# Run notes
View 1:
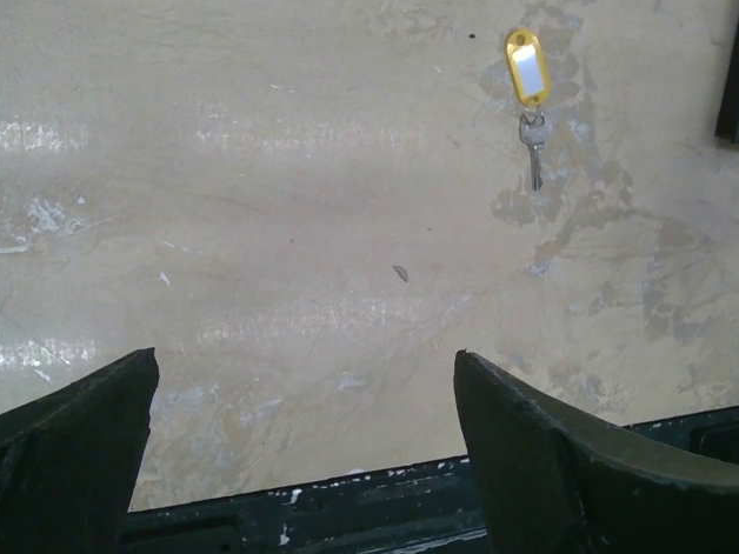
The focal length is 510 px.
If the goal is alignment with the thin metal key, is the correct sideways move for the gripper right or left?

right

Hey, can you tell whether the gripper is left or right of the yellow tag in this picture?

left

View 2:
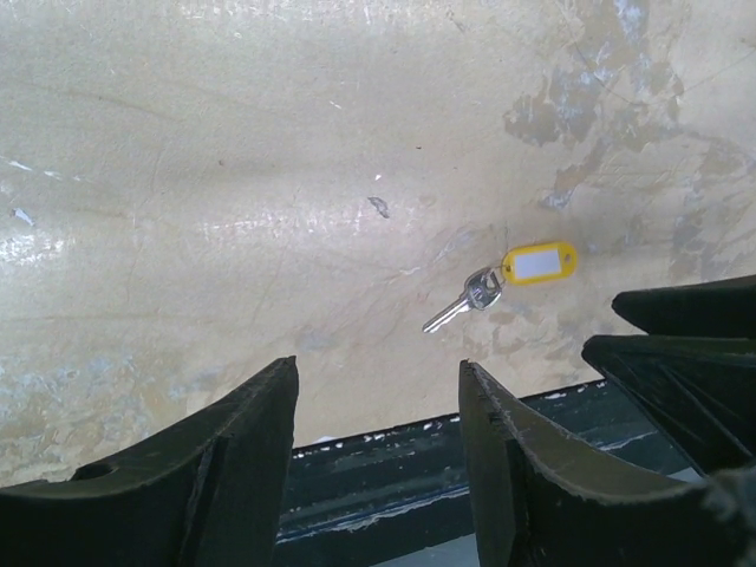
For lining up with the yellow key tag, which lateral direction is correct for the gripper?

right

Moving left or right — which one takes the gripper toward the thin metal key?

right

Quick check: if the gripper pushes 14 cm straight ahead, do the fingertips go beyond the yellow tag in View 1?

No.

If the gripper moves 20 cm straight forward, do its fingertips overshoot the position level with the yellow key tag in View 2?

Yes.

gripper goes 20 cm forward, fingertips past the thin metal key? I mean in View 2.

Yes.

